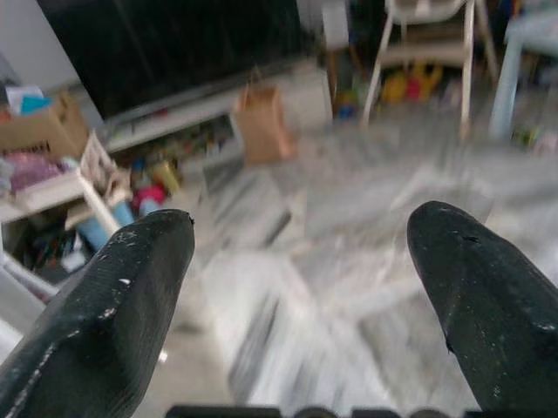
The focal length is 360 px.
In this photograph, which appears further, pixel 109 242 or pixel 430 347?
pixel 430 347

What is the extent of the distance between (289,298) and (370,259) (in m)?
0.293

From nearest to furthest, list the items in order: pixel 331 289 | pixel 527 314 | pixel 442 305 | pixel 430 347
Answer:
pixel 527 314 < pixel 442 305 < pixel 430 347 < pixel 331 289

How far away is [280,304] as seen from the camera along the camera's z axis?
3.597ft

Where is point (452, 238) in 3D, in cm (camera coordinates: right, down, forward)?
(3.7, 0.7, 7.8)

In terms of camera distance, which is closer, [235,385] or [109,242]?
[109,242]

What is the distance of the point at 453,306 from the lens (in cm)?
7.7

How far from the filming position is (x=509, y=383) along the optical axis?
6.4 centimetres

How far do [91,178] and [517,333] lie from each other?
151.4 cm

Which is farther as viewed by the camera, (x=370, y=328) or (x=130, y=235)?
(x=370, y=328)

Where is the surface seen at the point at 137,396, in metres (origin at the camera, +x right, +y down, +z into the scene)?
(-0.028, 0.037, 0.070)

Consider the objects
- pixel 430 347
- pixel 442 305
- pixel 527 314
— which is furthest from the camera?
pixel 430 347

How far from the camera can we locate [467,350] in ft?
0.243

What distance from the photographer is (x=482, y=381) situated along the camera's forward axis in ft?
0.231

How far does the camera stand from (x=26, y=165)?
47.49 inches

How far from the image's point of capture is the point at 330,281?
1124 mm

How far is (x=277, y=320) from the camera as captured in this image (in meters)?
1.052

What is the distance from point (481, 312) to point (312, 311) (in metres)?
1.026

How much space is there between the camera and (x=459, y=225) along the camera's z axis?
7.9 cm

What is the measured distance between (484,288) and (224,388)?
38.89 inches

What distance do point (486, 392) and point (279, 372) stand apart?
0.946m

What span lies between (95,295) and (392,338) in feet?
3.242

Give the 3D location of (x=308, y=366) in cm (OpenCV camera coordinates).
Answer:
(7.2, 41.2, 92.4)
